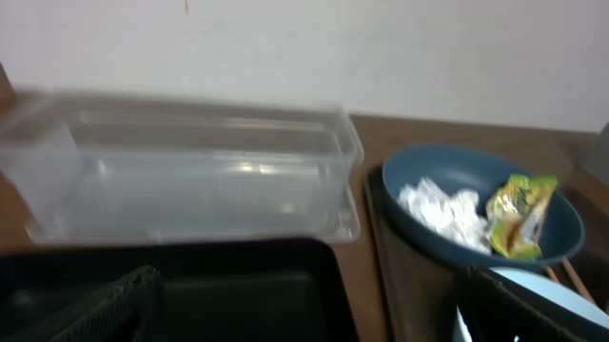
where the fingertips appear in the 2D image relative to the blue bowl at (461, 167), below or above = below
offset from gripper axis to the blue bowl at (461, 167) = 21 cm right, 10 cm down
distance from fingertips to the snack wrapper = 33 cm
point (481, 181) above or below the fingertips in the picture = above
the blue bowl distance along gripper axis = 30 cm
